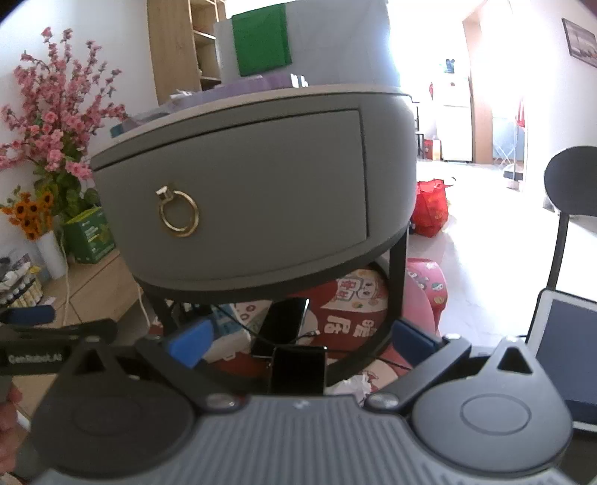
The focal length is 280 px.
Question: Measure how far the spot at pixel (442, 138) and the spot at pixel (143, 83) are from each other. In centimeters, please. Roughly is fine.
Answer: 374 centimeters

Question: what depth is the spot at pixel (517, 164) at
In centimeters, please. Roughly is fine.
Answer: 219 centimeters

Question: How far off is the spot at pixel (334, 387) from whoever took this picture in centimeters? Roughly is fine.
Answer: 35 centimeters

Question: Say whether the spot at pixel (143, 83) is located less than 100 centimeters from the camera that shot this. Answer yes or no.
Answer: No

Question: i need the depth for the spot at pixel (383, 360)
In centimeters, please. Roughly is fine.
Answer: 38 centimeters

